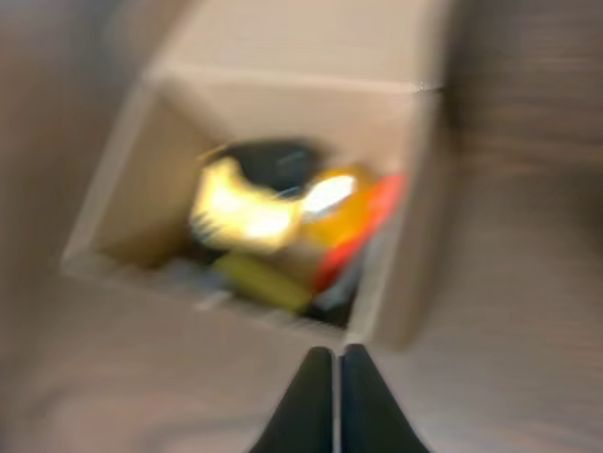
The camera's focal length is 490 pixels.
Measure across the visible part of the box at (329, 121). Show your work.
True span ≈ 21.6 cm
Endpoints: (142, 77), (448, 149)
Span in pixels = √((448 - 142)² + (149 - 77)²) = 314 px
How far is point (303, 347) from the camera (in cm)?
33.3
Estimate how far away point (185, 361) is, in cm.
35.8
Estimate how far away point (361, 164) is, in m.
0.36
